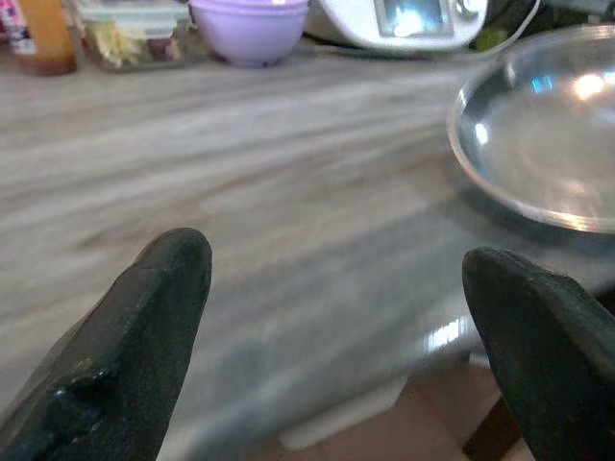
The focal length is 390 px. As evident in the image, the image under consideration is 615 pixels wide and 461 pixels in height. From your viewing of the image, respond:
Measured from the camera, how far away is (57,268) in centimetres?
18.1

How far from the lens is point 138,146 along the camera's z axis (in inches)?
11.22

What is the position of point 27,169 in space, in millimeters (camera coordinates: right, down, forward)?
(-183, -37, 248)

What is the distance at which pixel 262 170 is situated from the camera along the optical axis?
0.881ft

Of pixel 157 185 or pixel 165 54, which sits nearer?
pixel 157 185

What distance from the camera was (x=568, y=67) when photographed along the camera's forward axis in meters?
0.27

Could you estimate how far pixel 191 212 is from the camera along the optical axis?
22.4 centimetres

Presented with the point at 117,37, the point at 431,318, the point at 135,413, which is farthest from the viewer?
the point at 117,37

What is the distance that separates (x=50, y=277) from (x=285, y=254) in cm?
10.9

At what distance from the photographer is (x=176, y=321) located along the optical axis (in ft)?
0.26

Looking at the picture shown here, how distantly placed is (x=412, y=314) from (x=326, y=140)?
18.0cm

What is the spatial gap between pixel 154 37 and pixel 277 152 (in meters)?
0.23

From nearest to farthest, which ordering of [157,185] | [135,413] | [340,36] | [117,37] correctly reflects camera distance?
[135,413], [157,185], [117,37], [340,36]

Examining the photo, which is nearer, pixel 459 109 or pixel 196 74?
pixel 459 109

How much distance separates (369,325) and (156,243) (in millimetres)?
108

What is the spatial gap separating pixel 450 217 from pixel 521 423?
17.5 centimetres

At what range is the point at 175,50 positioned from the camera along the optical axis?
435 millimetres

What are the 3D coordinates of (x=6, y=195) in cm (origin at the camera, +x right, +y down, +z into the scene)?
(-17.7, -1.9, 22.4)

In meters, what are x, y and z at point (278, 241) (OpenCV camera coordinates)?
(-0.019, 0.007, 0.208)

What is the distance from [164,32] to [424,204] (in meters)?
0.34

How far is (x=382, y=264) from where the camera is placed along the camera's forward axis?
201 mm

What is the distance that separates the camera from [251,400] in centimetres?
13.9

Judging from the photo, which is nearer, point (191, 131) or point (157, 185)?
point (157, 185)
